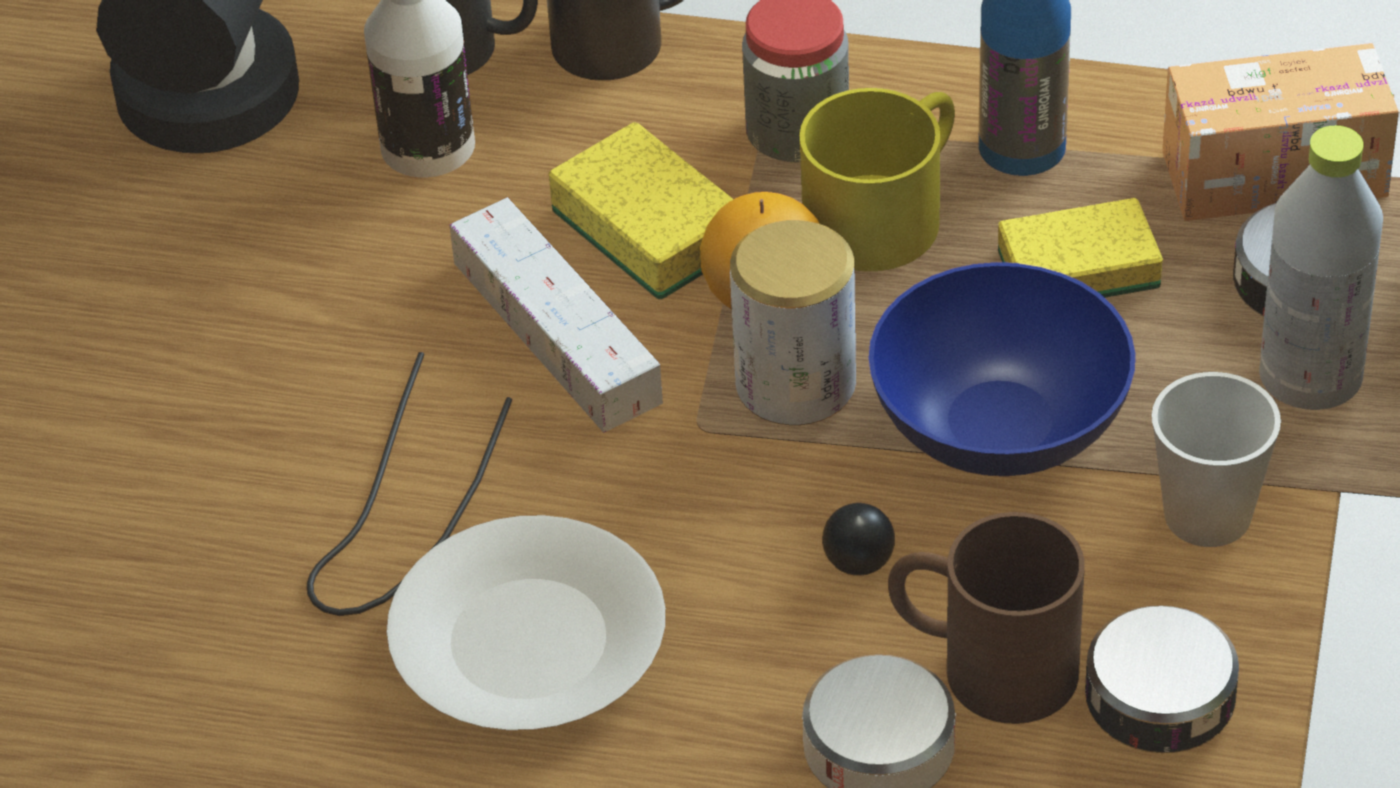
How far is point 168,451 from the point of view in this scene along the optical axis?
2271 mm

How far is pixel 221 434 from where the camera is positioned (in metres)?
2.279

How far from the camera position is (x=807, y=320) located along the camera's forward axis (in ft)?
7.194

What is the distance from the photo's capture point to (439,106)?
2390mm

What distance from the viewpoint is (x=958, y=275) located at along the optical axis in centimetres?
226.7

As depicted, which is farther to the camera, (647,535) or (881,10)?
(881,10)

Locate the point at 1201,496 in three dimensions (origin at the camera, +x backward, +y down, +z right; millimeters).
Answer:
(-2143, 59, 289)

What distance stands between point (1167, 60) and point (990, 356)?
137.2cm

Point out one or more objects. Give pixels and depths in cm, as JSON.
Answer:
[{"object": "can", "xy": [793, 322], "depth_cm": 219.3}]

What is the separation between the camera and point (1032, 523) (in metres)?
2.081

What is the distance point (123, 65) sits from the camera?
7.936 ft

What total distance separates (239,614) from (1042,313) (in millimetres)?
521

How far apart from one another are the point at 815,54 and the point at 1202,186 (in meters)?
0.259

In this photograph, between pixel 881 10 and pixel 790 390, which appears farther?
pixel 881 10

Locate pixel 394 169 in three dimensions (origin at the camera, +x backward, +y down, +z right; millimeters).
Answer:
(-2436, -147, -200)

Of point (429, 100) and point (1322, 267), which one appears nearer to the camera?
point (1322, 267)

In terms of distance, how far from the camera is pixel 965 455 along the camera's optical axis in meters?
2.169

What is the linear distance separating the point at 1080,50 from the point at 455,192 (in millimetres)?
1317
